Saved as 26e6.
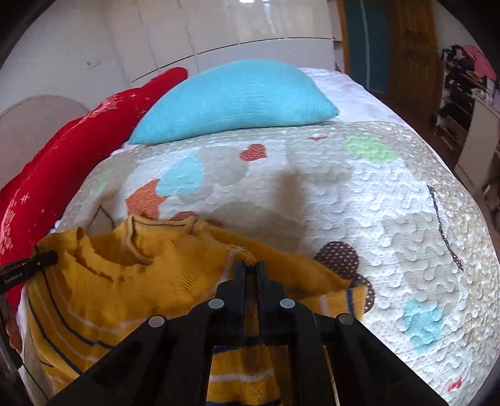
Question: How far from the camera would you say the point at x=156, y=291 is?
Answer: Approx. 5.9 inches

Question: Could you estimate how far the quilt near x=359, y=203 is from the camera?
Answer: Approx. 7.6 inches

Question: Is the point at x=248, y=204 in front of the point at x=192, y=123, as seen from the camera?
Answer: Yes

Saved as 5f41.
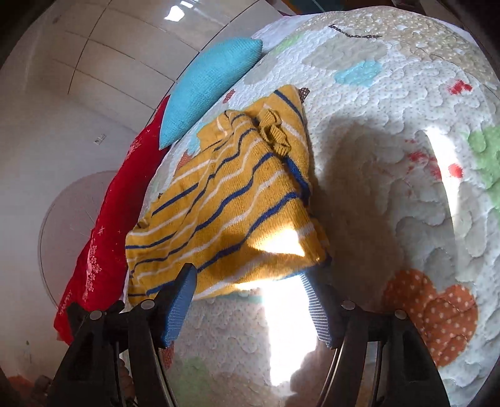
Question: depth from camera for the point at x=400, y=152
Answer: Approx. 3.3 inches

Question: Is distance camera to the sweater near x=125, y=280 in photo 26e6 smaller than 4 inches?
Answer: No

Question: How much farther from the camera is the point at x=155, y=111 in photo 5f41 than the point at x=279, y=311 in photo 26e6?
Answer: 68.3 inches

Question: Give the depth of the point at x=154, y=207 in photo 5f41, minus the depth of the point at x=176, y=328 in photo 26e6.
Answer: 7.2 inches

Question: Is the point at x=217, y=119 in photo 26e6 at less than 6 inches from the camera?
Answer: No

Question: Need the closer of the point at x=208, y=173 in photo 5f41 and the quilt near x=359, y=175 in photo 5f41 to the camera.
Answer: The quilt near x=359, y=175 in photo 5f41

